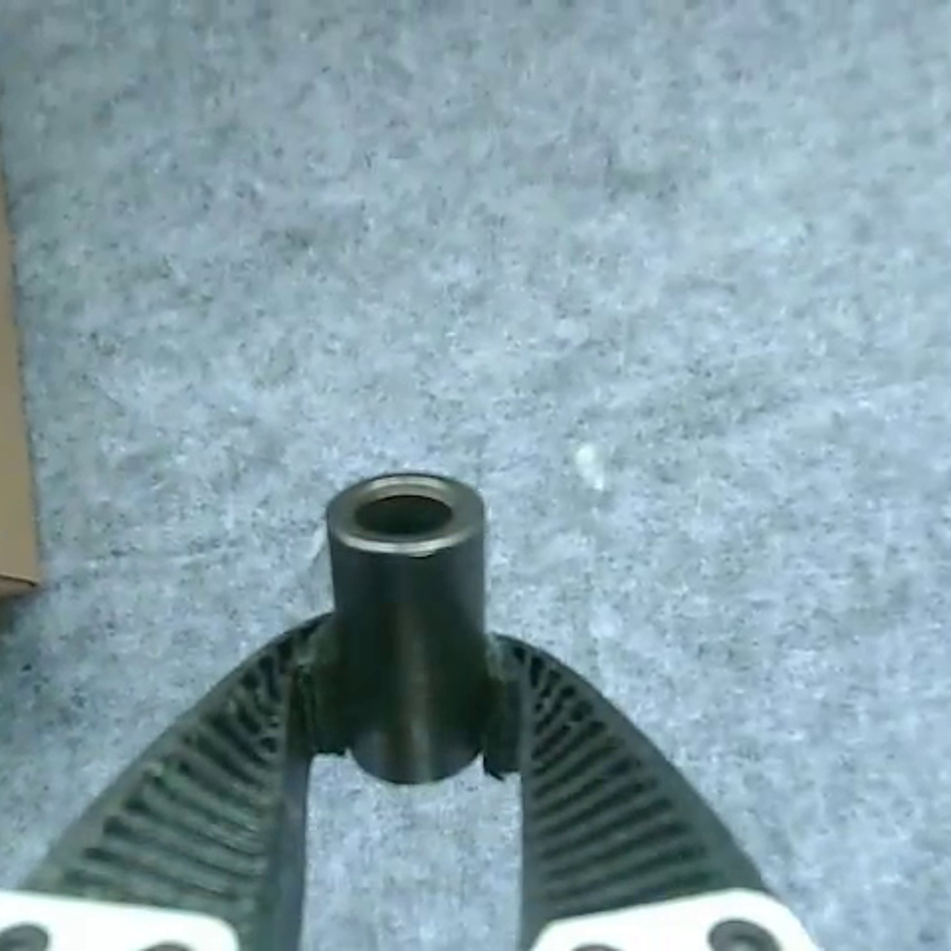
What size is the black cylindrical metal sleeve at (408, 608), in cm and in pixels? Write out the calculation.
Actual size ≈ 3.9 cm
Endpoints: (404, 474), (415, 780)
Size in pixels = √((415 − 404)² + (780 − 474)²) = 306 px
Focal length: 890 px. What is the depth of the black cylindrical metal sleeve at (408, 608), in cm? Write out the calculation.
Distance = focal length × actual size / size in pixels = 890 × 3.9 / 306 = 11.3 cm
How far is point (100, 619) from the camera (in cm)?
18.0
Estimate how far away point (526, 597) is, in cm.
16.9
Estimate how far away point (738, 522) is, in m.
0.17
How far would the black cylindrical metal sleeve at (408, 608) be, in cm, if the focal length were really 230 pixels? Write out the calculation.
Distance = focal length × actual size / size in pixels = 230 × 3.9 / 306 = 2.9 cm
